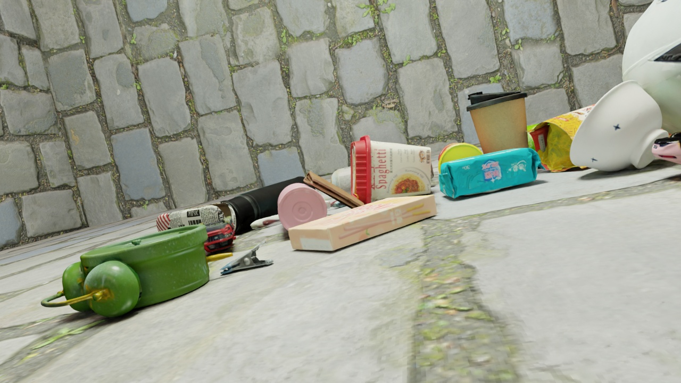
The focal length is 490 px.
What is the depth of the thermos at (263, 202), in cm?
92.8
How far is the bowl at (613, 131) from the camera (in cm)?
57.9
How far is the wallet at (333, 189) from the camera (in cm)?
70.9
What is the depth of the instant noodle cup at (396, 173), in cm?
81.4
